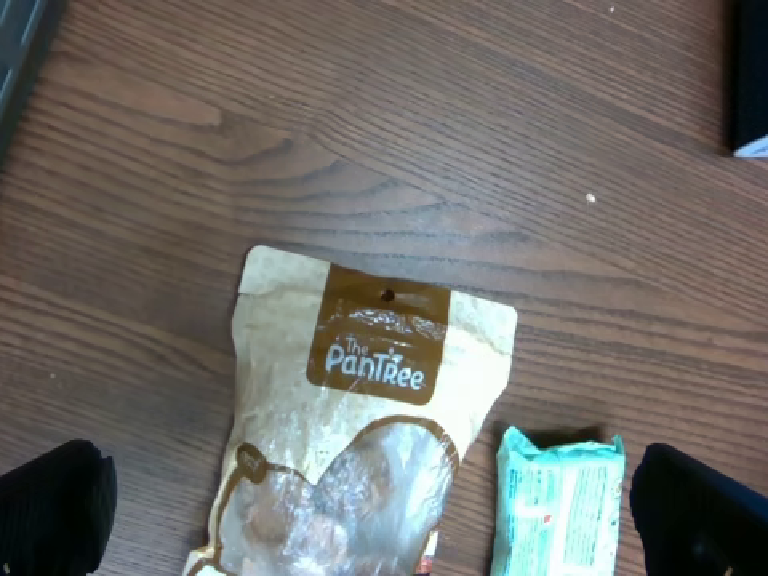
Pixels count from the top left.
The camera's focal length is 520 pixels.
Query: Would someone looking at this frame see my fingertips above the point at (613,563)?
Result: yep
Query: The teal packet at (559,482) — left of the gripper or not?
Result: nope
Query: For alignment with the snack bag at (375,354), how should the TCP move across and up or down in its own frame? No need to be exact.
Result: right: 1 cm; down: 8 cm
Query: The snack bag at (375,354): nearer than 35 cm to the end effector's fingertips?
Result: yep
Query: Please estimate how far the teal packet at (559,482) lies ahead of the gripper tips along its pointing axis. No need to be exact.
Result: 14 cm
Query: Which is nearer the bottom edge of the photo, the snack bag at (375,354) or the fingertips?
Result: the fingertips
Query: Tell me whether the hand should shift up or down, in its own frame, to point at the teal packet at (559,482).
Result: down
